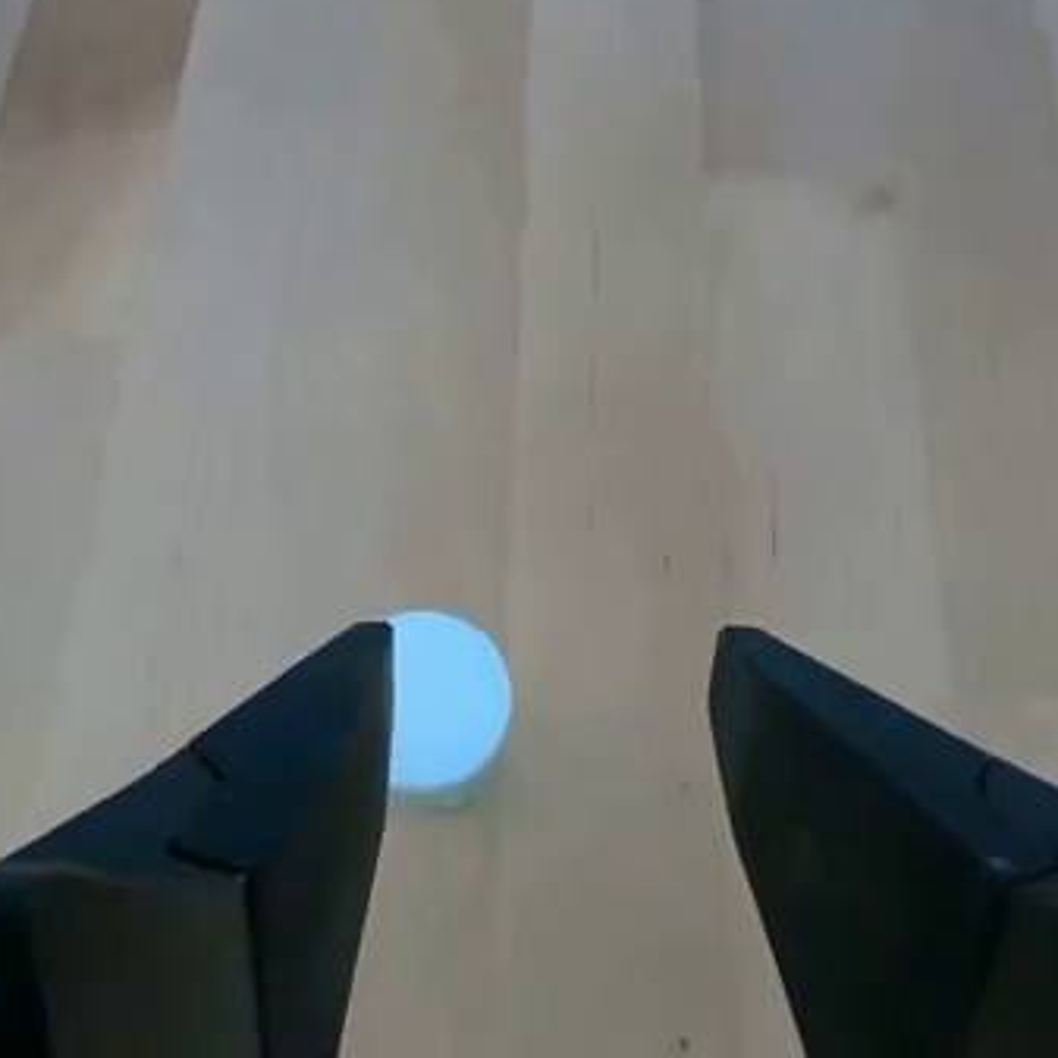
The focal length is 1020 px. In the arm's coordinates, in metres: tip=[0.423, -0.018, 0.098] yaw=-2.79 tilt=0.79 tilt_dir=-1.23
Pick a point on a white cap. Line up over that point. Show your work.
White cap: at (453, 695)
Going straight down, the gripper lands at: (515, 820)
Error right in the picture ~ -0.012 m
Error up in the picture ~ 0.009 m
Picture right, in the arm's axes = (cos(yaw), sin(yaw)) = (cos(-2.79), sin(-2.79)) = (-0.939, -0.344)
Picture up, in the arm's axes = (-sin(yaw), cos(yaw)) = (0.344, -0.939)
Move = error right * picture right + error up * picture up = -0.012 * (-0.939, -0.344) + 0.009 * (0.344, -0.939) = (0.014, -0.004) m
New position = tip + move = (0.423, -0.018) + (0.014, -0.004) = (0.437, -0.022) m
Length of the move = sqrt(0.014**2 + (-0.004)**2) = 0.015 m
Lined up before moving (within 0.02 m)? 0.015 < 0.02, so yes
